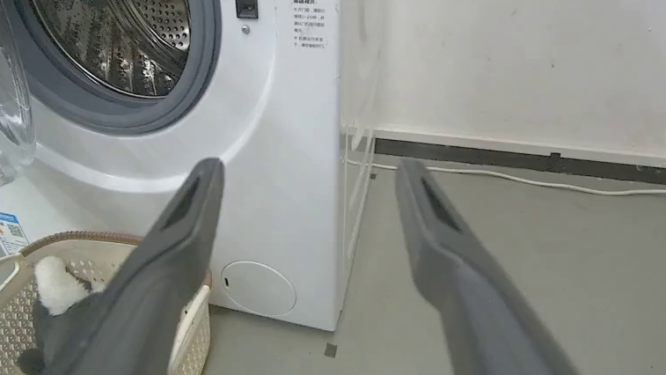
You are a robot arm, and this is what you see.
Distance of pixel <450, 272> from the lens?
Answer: 3.2 inches
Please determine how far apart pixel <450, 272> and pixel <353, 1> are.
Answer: 15.7 inches
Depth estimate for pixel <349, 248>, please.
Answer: 25.9 inches
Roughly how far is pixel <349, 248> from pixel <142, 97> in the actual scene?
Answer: 14.5 inches
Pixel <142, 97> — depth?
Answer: 22.1 inches
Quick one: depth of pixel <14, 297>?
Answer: 22.5 inches
